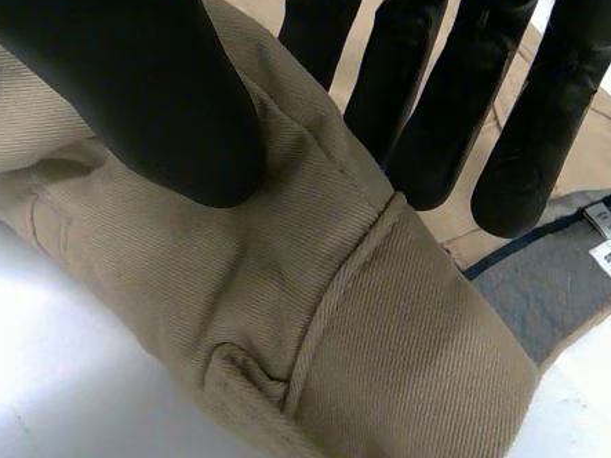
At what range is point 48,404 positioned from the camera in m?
0.139

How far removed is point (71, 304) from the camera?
157mm

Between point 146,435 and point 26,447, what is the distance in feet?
0.088

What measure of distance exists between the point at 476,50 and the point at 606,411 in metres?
0.152

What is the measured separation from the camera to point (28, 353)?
0.146 metres

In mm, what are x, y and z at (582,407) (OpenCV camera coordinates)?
(103, 66, 195)

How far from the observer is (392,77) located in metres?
0.130

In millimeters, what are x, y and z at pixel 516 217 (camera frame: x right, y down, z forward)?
(46, -3, 116)

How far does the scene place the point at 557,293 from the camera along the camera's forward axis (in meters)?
0.224

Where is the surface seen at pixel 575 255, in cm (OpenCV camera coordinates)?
(12.4, 1.2, 24.2)

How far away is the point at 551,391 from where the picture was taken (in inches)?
7.68

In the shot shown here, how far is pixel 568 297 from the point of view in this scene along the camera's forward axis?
0.224 m

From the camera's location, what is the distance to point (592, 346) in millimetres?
217

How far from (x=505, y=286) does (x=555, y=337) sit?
2.7cm

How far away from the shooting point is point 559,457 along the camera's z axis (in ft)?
0.582

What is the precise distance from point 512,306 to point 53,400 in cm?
16.2
